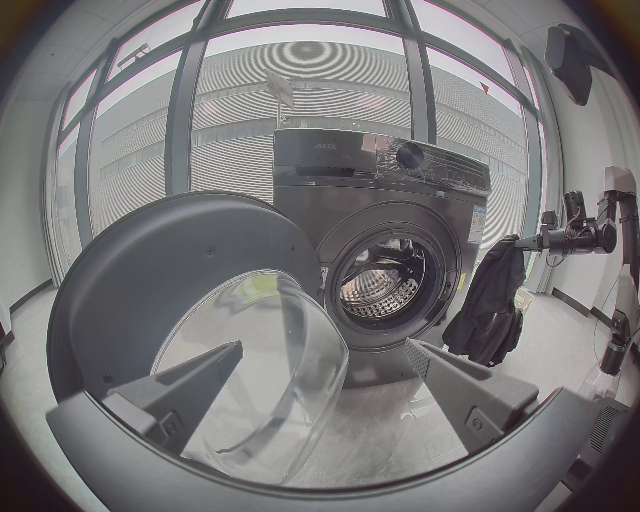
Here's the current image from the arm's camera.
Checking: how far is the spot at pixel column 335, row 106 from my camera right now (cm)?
80.7 centimeters

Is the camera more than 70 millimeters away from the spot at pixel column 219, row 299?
Yes

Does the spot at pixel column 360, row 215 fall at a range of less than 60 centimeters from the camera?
Yes

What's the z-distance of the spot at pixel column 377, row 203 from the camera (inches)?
14.3 inches

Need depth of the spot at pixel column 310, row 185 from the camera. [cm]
34.5 centimeters

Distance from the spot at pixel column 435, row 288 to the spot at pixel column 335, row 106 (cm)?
105.8 centimeters

